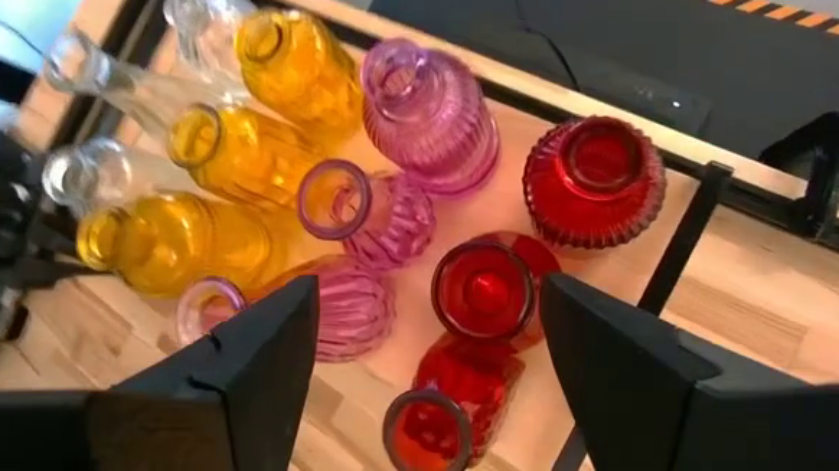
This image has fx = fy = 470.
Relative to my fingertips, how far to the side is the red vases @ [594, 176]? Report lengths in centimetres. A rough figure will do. Right by 6 cm.
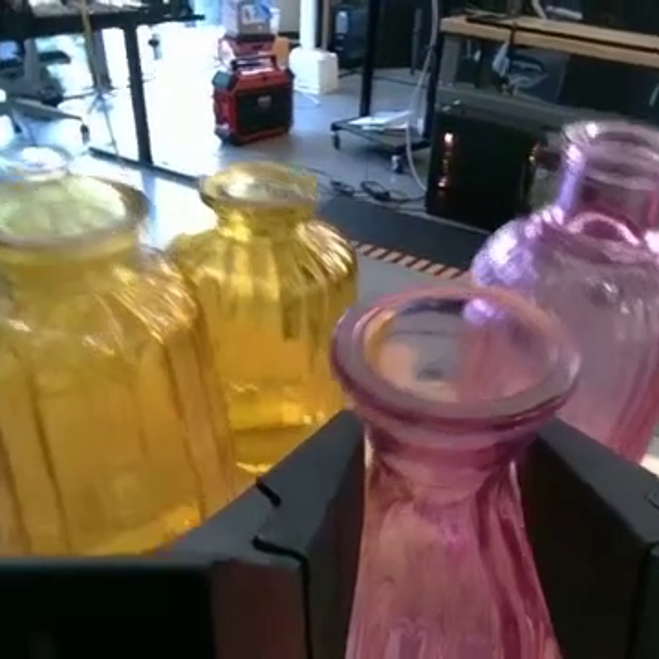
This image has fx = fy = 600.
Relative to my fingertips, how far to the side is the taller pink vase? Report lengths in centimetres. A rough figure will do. Right by 4 cm.
